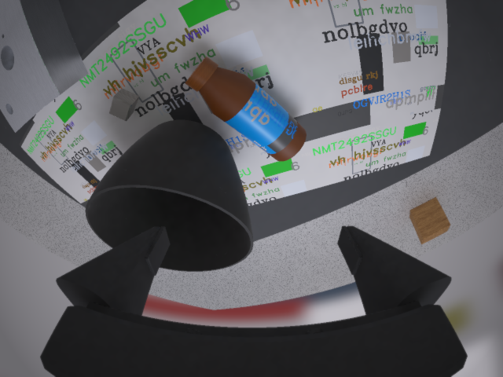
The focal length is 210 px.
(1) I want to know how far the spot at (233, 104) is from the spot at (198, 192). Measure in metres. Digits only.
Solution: 0.077
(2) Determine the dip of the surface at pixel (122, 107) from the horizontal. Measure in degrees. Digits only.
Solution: 1
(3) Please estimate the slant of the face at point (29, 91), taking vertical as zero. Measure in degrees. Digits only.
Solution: 90
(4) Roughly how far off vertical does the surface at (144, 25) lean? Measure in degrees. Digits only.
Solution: 90
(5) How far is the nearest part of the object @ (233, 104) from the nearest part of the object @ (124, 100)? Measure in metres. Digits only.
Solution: 0.062
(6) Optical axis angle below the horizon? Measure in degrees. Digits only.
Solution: 41
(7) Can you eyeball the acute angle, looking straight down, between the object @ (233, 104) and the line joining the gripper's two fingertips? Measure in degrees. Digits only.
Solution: 44
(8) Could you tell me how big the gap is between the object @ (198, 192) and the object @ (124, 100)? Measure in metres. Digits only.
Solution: 0.024
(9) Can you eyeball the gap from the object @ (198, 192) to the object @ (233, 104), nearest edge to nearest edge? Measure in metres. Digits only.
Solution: 0.023
